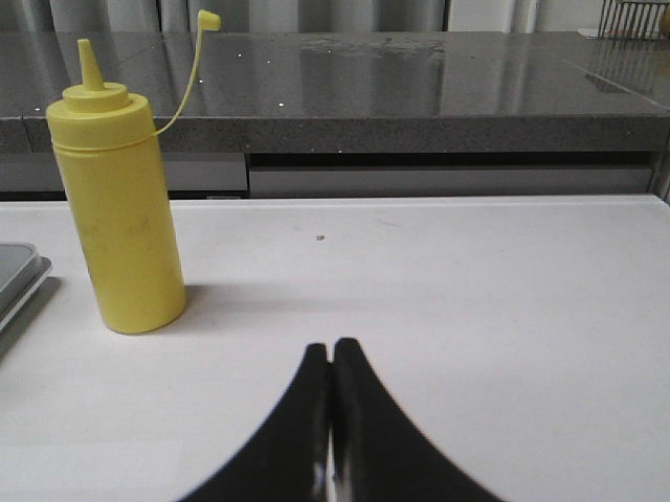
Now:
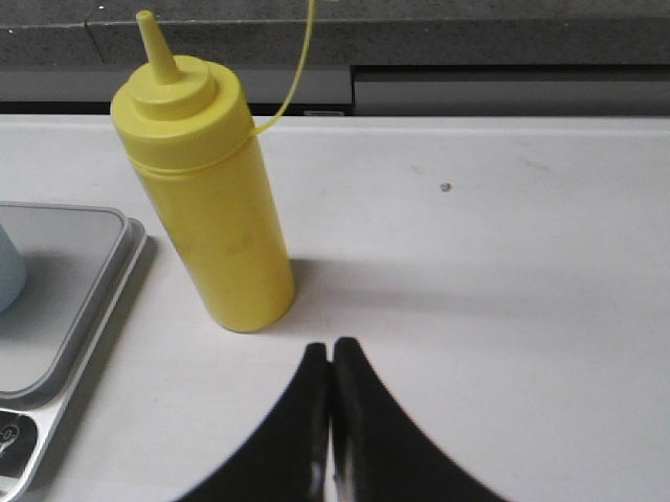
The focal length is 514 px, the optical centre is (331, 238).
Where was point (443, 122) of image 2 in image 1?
[320, 201]
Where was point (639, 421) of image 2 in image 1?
[464, 369]
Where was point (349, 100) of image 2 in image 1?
[244, 187]
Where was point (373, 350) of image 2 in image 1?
[253, 340]
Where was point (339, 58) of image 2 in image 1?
[235, 147]
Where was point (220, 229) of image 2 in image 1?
[123, 209]
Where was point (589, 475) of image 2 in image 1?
[425, 404]
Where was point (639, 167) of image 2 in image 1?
[465, 224]
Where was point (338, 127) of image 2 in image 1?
[235, 204]
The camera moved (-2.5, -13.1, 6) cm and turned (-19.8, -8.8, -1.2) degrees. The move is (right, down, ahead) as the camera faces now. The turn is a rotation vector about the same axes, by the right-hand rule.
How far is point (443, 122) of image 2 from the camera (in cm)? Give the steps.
In image 1: (320, 201)
Lens distortion: small
Corrected for the turn = (320, 201) rotated by (19.8, 8.8, 1.2) degrees = (406, 9)
Parallax in y = 9 - 122 = -113 px
Pixels from centre = 9 - 238 = -229 px
Depth = (focal length * move down - pixels from centre * move ahead) / parallax = (514 * (-13.1) - (-229) * 6) / (-113) = (-6733.4 - (-1374)) / (-113) = -5359.4 / (-113) = 47.4 cm
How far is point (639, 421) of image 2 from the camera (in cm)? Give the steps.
In image 1: (464, 369)
Lens distortion: small
Corrected for the turn = (464, 369) rotated by (19.8, 8.8, 1.2) degrees = (547, 194)
Parallax in y = 194 - 421 = -227 px
Pixels from centre = 194 - 238 = -44 px
Depth = (focal length * move down - pixels from centre * move ahead) / parallax = (514 * (-13.1) - (-44) * 6) / (-227) = (-6733.4 - (-264)) / (-227) = -6469.4 / (-227) = 28.5 cm
